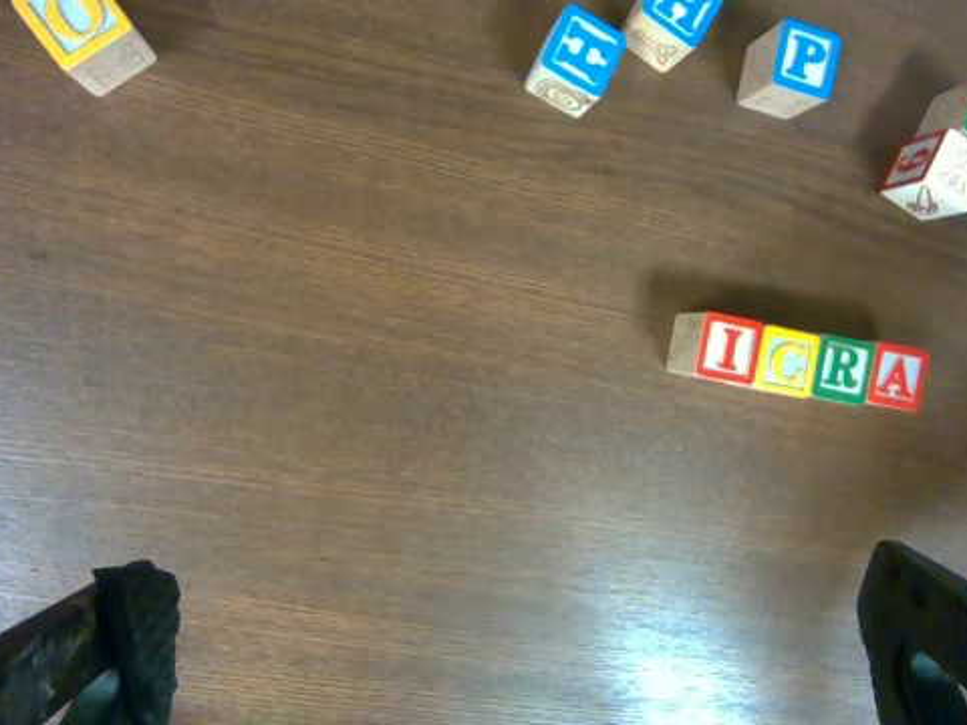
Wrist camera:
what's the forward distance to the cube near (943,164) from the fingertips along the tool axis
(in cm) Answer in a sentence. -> Counting only the direction the gripper points, the cube near (943,164) is ahead of the jaw tips by 25.4 cm.
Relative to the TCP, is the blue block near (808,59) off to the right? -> yes
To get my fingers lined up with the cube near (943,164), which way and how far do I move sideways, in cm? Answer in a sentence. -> The horizontal offset in the image from the tool tip to the cube near (943,164) is 21.6 cm to the right.
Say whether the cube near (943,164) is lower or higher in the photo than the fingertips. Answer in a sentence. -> In the photo, the cube near (943,164) appears higher than the fingertips.
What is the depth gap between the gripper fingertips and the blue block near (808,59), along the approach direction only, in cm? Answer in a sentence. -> The gripper's remaining advance to be level with the blue block near (808,59) is 25.8 cm.
